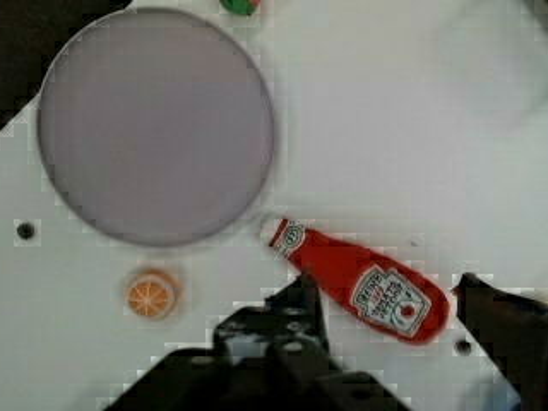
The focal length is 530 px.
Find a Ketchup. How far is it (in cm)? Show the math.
Pixel: (355, 278)
Endpoints: (274, 235), (443, 326)
Span in pixels = √((443 - 274)² + (326 - 235)²) = 192 px
Actual span ≈ 18.7 cm
Depth = focal length · actual span / span in pixels = 530 · 18.7 / 192 = 51.6 cm
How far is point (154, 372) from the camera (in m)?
0.100
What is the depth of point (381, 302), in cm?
51.2
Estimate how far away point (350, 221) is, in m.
0.561
